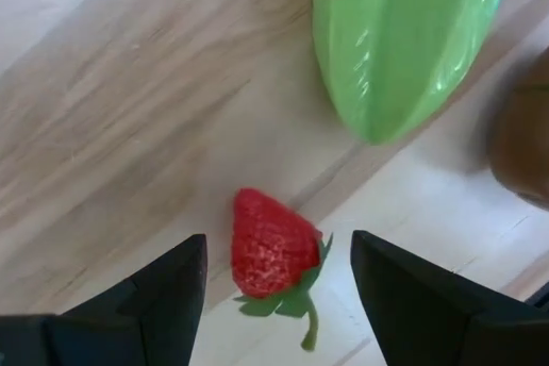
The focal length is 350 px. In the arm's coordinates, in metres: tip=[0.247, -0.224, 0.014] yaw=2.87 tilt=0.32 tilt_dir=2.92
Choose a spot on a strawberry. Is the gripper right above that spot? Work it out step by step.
Strawberry: at (272, 248)
Where the gripper would land: (277, 247)
Gap right in the picture: about -0.003 m
Gap up in the picture: about 0.002 m
Picture right, in the arm's axes = (cos(yaw), sin(yaw)) = (cos(2.87), sin(2.87)) = (-0.963, 0.268)
Picture up, in the arm's axes = (-sin(yaw), cos(yaw)) = (-0.268, -0.963)
Move = gap right * picture right + gap up * picture up = -0.003 * (-0.963, 0.268) + 0.002 * (-0.268, -0.963) = (0.002, -0.003) m
New position = tip + move = (0.247, -0.224) + (0.002, -0.003) = (0.249, -0.227) m
Distance to move = sqrt(0.002^2 + (-0.003)^2) = 0.004 m
Lined up (within 0.02 m)? 0.004 < 0.02, so yes
